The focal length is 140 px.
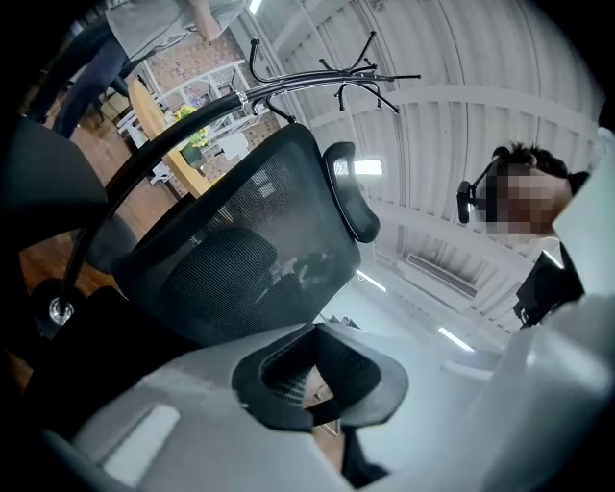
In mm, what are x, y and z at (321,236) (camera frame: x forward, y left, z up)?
(386, -27, 33)

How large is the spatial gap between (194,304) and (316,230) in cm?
31.0

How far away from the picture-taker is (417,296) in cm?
243.9

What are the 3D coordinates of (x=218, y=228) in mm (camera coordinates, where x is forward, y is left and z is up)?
(214, 152, 35)

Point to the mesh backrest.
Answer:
(240, 254)

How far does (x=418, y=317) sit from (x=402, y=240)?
192.2cm

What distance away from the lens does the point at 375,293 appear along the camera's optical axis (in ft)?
11.403

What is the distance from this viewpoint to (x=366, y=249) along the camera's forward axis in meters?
2.992

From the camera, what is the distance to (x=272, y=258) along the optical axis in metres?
0.298

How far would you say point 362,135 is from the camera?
1628 mm

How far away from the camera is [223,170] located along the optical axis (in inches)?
72.04

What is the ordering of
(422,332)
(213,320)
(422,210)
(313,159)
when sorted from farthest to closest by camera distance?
1. (422,332)
2. (422,210)
3. (313,159)
4. (213,320)

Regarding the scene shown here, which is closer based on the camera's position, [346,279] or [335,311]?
[346,279]

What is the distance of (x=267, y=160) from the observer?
249 mm

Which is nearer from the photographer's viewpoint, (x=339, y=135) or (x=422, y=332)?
(x=339, y=135)

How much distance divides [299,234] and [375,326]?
354.2 cm

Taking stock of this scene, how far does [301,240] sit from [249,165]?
0.637ft

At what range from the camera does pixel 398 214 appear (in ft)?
6.564

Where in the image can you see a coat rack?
(318,73)
